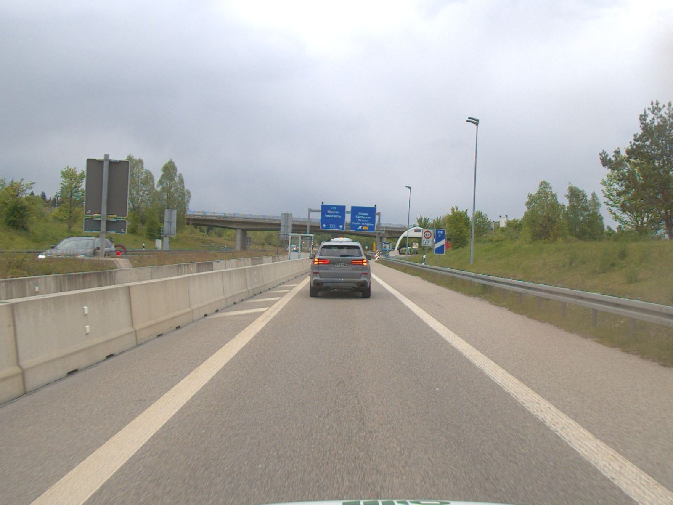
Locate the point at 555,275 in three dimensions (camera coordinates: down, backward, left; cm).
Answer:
(99, -3023, -986)

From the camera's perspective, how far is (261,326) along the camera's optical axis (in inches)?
536

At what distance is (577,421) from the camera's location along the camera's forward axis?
6125mm

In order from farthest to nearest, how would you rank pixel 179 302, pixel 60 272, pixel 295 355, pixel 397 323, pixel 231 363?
1. pixel 60 272
2. pixel 397 323
3. pixel 179 302
4. pixel 295 355
5. pixel 231 363

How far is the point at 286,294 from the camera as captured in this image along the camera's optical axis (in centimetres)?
2316

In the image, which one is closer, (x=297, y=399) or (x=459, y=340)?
(x=297, y=399)

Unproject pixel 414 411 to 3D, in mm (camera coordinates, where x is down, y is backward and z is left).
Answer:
(1448, -6480, -750)

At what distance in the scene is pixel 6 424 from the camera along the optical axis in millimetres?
5916

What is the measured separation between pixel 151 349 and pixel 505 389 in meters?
5.32

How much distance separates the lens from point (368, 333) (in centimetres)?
1261

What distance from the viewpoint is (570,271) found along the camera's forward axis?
30.1m

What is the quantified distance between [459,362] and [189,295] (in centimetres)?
657

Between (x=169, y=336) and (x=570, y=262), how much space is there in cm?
2450

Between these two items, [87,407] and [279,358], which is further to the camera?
[279,358]

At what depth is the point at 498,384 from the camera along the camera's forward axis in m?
7.86

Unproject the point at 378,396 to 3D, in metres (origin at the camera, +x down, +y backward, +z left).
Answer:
(1.44, -7.13, -0.44)

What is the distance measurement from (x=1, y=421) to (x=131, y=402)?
3.82ft

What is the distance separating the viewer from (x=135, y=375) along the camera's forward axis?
8.18m

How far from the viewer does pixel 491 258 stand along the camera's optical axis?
50111 millimetres

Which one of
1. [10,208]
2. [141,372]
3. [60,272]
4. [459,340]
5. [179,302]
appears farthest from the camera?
[10,208]

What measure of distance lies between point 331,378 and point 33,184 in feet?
197

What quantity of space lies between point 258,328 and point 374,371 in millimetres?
4892

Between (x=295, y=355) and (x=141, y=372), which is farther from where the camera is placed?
(x=295, y=355)
